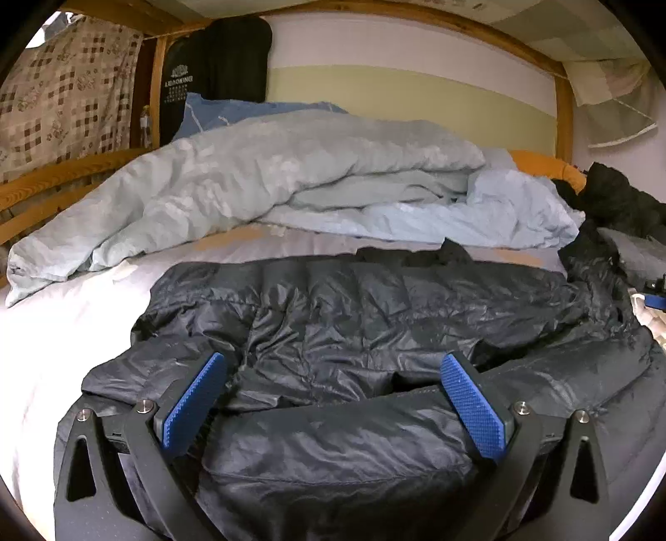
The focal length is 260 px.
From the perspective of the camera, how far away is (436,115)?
34.02 inches

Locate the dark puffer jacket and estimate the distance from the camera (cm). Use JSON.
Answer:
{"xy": [354, 308], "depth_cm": 22.0}

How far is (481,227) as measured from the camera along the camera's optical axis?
1.550 ft

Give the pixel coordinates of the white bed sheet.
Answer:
(54, 333)

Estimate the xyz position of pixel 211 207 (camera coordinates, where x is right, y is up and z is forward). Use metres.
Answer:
(-0.252, 0.150, 0.482)

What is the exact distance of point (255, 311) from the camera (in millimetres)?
192

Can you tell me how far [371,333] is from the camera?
18.9cm

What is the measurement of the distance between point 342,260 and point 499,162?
76.6 cm

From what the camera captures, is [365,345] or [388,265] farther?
[388,265]

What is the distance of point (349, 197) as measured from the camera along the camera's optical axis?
0.568m

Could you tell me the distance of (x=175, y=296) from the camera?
7.38 inches

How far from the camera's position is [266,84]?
0.825m

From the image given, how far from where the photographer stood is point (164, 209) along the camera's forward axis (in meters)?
0.441

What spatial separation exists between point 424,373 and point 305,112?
0.765 meters

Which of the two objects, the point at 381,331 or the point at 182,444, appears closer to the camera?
the point at 182,444

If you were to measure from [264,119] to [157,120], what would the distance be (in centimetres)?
70.4

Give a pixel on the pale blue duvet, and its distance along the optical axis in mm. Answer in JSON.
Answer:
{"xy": [266, 183], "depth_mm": 532}

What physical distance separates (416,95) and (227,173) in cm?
85.5

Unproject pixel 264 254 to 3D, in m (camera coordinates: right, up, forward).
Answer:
(-0.110, 0.039, 0.407)

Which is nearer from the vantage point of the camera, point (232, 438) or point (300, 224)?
point (232, 438)
